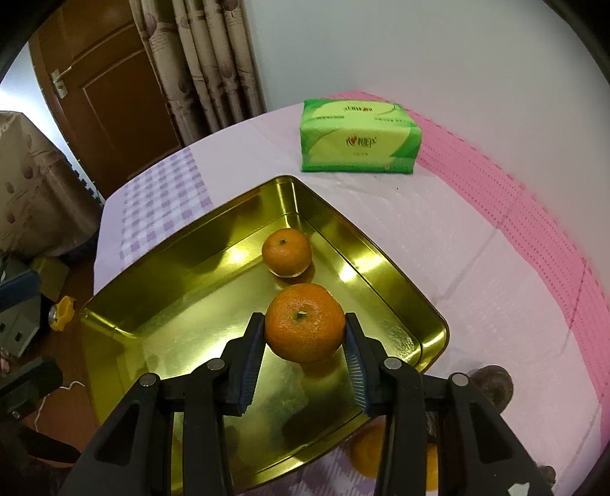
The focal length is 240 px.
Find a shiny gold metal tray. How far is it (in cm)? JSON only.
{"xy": [168, 316], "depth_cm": 17.9}
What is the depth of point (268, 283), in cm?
18.7
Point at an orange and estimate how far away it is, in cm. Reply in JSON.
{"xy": [304, 319], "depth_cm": 10.1}
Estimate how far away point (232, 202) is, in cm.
17.8
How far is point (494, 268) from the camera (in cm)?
17.0
